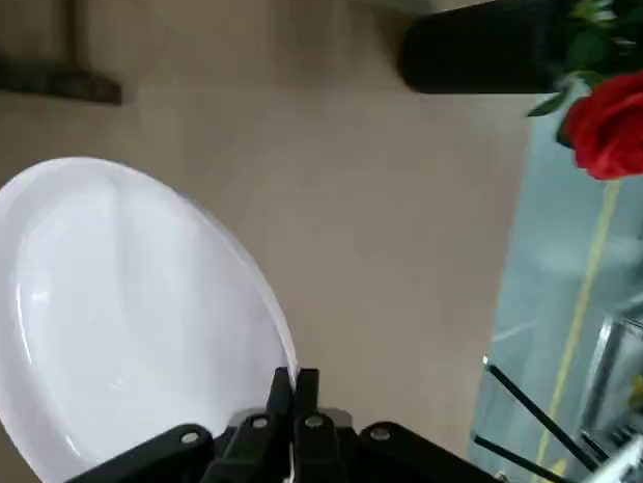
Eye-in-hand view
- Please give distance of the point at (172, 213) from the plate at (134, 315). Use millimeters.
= 58
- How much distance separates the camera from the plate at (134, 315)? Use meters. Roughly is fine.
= 0.19
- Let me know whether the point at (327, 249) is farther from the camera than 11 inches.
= Yes
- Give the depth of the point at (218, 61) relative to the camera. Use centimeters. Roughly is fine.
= 40
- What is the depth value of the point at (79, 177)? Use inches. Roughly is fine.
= 6
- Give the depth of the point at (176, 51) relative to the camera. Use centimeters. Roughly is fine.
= 38
